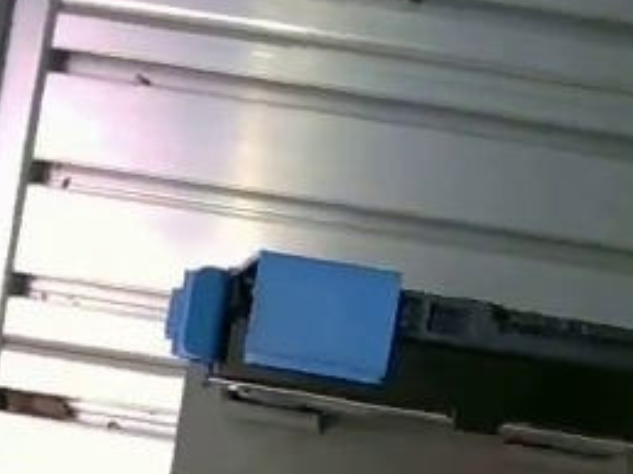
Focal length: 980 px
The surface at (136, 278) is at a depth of 340 millimeters.
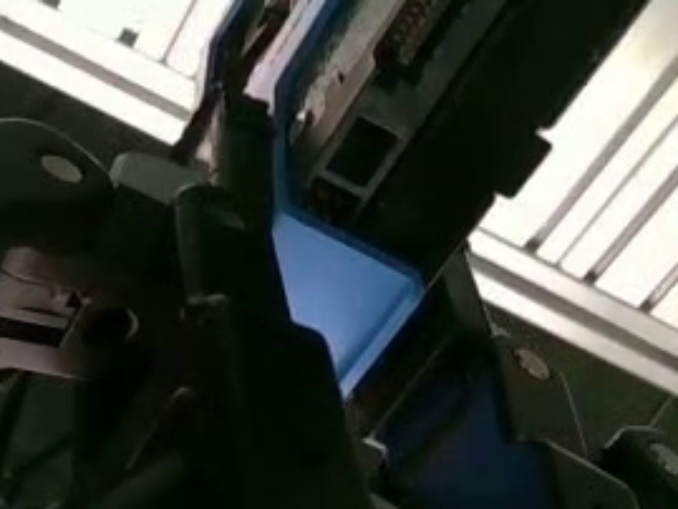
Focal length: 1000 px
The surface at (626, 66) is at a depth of 498 millimeters.
